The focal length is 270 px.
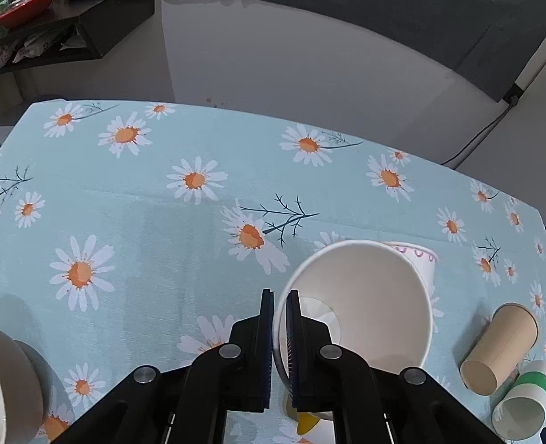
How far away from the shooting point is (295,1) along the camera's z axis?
1.797 feet

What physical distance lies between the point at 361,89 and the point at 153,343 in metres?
0.88

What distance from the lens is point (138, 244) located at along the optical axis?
0.20 meters

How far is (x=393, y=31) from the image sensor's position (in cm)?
57.9

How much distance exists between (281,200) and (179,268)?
111mm

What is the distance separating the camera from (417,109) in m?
0.80

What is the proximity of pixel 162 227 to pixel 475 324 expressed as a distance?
342mm

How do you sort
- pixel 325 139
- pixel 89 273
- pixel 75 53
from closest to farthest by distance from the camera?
1. pixel 89 273
2. pixel 325 139
3. pixel 75 53

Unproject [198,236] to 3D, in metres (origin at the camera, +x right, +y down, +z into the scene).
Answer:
(-0.061, 0.012, 0.219)

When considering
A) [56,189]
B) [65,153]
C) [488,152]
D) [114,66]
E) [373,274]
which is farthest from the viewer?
[488,152]

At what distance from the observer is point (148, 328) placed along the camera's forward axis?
0.17 meters

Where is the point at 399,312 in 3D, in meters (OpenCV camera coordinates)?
(0.061, 0.044, 0.117)

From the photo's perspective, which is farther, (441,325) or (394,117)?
(394,117)

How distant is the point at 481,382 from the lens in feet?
0.56

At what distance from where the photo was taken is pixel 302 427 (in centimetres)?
13.1

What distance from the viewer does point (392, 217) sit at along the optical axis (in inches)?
10.84

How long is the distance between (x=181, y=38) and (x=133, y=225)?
28.78 inches

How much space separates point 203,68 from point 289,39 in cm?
28.5

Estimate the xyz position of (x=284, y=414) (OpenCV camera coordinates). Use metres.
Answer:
(0.008, 0.140, 0.164)

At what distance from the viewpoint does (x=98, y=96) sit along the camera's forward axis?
2.713 ft

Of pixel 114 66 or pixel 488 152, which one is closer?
pixel 114 66

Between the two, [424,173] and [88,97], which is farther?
[88,97]

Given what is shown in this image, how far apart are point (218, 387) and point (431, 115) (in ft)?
3.42
